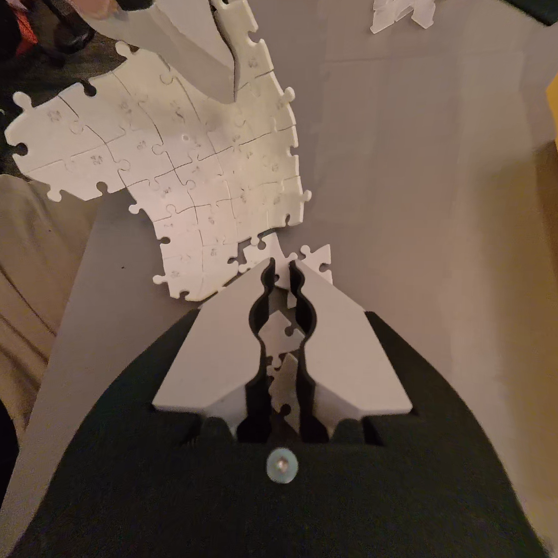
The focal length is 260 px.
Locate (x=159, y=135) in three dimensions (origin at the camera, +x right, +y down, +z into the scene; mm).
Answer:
(-67, -80, 150)

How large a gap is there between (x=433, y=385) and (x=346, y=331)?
0.028m

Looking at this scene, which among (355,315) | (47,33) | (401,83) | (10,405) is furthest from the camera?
(47,33)

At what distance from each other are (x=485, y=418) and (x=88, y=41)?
82.26 inches

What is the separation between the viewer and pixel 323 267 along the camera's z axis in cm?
15.5

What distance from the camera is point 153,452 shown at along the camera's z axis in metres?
0.054

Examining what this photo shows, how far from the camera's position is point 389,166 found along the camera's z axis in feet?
0.523

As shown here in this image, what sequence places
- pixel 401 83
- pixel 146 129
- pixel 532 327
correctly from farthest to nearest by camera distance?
pixel 401 83 → pixel 146 129 → pixel 532 327

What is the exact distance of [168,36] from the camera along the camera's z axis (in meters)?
0.098

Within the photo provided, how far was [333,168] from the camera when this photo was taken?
16.8 centimetres

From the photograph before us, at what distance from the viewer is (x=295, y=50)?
209 millimetres

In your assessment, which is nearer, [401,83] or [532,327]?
[532,327]

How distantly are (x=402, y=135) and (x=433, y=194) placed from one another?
43 millimetres

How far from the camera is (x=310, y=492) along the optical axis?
4.5 centimetres

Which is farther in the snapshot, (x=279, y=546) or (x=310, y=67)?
(x=310, y=67)

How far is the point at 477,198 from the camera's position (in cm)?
14.4

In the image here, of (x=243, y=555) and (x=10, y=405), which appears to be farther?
(x=10, y=405)

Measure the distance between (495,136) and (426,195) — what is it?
0.051 metres

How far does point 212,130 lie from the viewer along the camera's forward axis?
0.153 metres

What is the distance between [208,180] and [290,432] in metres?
0.155

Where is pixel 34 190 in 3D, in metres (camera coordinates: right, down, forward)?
(-0.246, -0.089, 0.268)

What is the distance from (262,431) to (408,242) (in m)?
0.132

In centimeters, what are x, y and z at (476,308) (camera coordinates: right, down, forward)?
(10.1, 1.5, 13.2)
